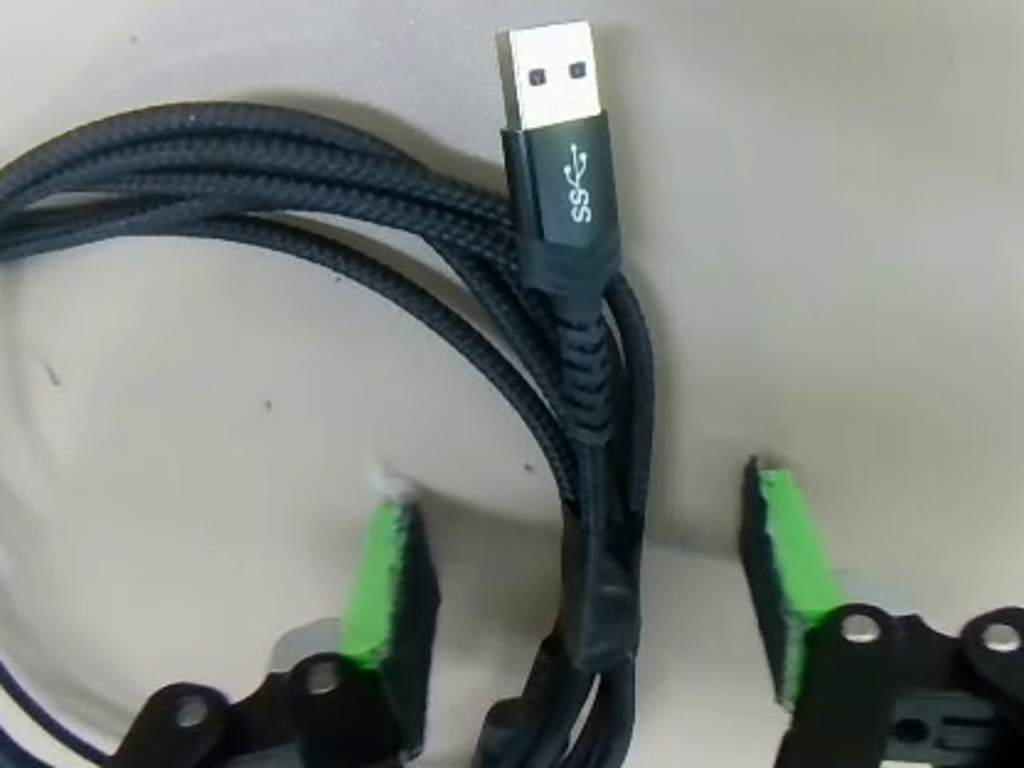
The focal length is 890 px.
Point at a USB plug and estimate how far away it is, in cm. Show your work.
Location: (557, 119)
Endpoints: (544, 28), (574, 310)
Span in pixels = sqrt((574 - 544)**2 + (310 - 28)**2) = 284 px
Real span ~ 3.6 cm
Depth = focal length * real span / span in pixels = 890 * 3.6 / 284 = 11.3 cm
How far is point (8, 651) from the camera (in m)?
0.169
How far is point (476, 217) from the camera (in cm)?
12.2
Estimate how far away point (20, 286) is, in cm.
13.4
